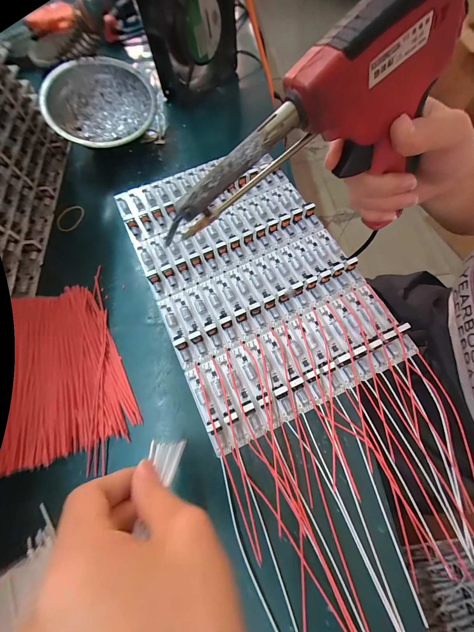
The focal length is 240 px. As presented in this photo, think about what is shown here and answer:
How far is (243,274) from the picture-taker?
249 mm

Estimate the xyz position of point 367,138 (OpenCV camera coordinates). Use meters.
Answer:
(0.082, -0.112, 0.153)

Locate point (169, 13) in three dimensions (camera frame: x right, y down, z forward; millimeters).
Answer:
(-88, -393, 316)

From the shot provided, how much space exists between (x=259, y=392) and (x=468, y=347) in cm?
20.0

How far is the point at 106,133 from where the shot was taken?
32.0 centimetres

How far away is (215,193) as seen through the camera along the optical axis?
0.477 feet

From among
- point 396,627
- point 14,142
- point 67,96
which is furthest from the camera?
point 67,96

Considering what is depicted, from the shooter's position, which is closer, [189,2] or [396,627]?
[396,627]

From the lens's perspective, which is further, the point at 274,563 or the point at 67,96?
the point at 67,96

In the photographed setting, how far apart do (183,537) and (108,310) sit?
0.670 feet

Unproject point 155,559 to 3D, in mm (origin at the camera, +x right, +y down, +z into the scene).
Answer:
(-30, 91, 90)

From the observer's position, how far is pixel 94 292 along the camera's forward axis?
251mm

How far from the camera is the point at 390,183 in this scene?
18.3cm

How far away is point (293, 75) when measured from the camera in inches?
4.83

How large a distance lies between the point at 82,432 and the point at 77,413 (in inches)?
0.65

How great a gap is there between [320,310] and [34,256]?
1.020 feet

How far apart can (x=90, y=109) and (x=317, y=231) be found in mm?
351

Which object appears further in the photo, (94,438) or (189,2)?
(189,2)

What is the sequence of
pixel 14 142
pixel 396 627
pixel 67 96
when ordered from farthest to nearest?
pixel 67 96
pixel 14 142
pixel 396 627

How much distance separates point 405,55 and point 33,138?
0.402 m

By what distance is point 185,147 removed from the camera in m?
0.323

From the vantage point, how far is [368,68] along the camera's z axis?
12.0 centimetres

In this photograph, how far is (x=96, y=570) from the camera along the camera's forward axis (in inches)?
3.22
